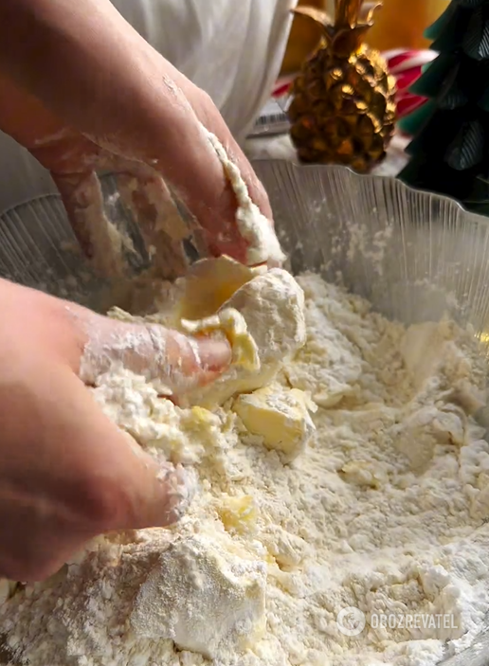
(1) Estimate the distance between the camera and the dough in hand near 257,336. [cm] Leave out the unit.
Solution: 37.1
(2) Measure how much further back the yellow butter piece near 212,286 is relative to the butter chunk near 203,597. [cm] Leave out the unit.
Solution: 8.8
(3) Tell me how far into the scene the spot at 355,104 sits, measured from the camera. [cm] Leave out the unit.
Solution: 50.2
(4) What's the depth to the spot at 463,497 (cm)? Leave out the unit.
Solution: 36.4
